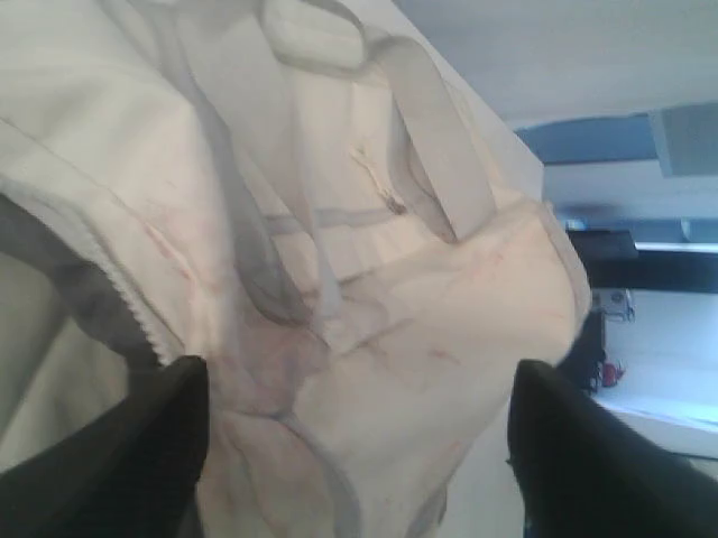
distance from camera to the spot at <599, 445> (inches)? About 3.3 in
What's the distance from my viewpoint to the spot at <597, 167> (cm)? About 233.7 cm
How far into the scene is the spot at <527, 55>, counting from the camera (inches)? About 24.7 in
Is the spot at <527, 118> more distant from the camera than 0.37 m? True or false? True
